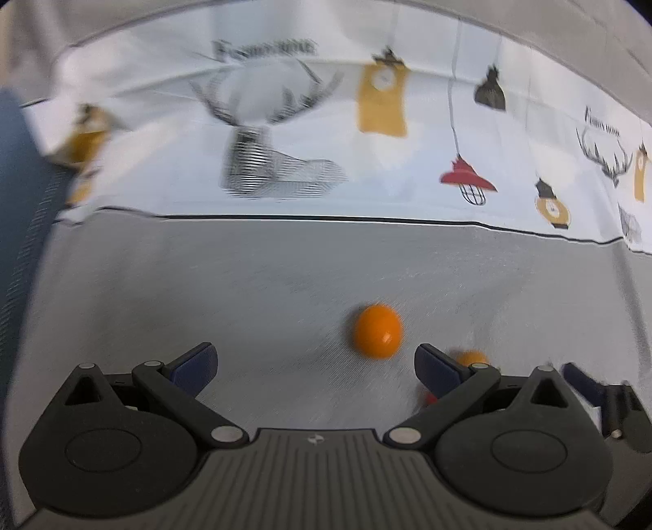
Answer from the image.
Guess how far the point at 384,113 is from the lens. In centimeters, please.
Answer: 33.1 centimeters.
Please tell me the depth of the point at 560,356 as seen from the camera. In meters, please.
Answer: 0.217 meters.
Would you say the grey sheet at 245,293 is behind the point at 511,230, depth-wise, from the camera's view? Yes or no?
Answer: No.
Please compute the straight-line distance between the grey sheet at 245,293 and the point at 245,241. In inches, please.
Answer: 1.9 inches.
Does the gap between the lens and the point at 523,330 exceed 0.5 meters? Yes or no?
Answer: No.
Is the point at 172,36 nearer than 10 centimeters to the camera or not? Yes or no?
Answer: No.
